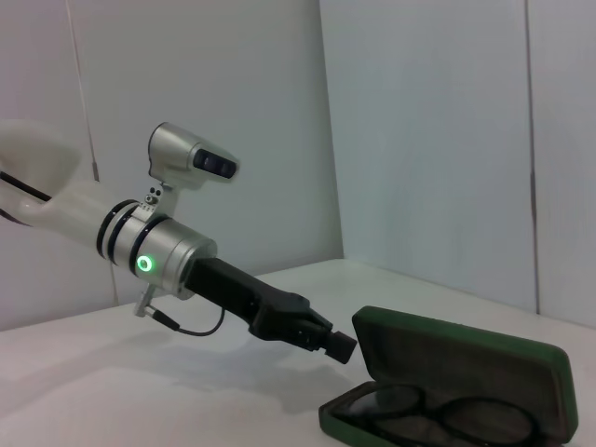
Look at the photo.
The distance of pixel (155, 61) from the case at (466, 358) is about 62.1 centimeters.
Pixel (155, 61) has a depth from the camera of 80.4 centimeters.
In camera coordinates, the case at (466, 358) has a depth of 37.6 centimeters.
